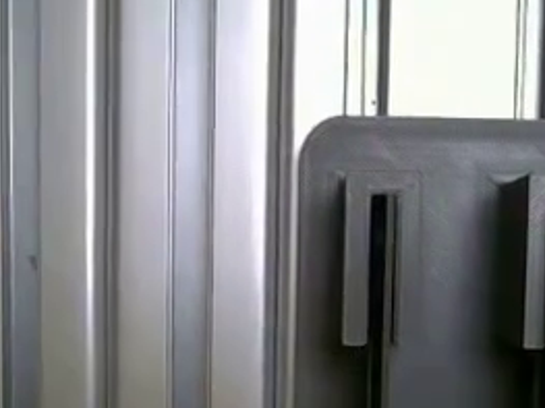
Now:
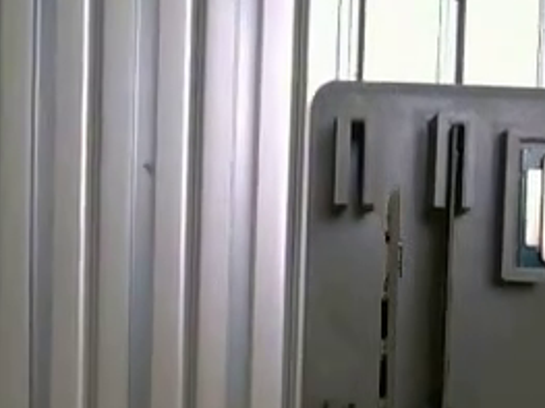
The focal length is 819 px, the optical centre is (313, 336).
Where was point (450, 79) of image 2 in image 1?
[533, 102]
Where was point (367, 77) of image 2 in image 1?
[396, 104]
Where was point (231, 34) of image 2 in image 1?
[162, 35]
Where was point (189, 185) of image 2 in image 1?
[96, 291]
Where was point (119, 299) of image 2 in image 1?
out of view
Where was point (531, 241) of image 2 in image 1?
out of view
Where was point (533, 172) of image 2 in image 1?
out of view
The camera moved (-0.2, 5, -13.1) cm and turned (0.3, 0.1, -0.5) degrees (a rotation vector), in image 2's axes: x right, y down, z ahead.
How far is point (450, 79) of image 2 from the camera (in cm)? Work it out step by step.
Same point in image 1: (533, 102)
Lens distortion: small
With the camera's turn undone = (533, 102) rotated by (-0.3, -0.1, 0.5) degrees = (533, 109)
Disparity in x = 533 - 450 = 83 px
Pixels from centre = 533 - 313 = 220 px
Depth = (focal length * move right - pixels from centre * move ahead) / disparity = (819 * (-0.2) - 220 * (-13.1)) / 83 = (-163.8 - (-2882)) / 83 = 2718.2 / 83 = 32.7 cm
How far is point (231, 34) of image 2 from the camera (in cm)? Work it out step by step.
Same point in image 1: (162, 35)
Lens distortion: small
With the camera's turn undone = (162, 35) rotated by (-0.3, -0.1, 0.5) degrees = (163, 38)
Disparity in x = 163 - 231 = -68 px
Pixels from centre = 163 - 313 = -150 px
Depth = (focal length * move right - pixels from centre * move ahead) / disparity = (819 * (-0.2) - (-150) * (-13.1)) / (-68) = (-163.8 - 1965) / (-68) = -2128.8 / (-68) = 31.3 cm
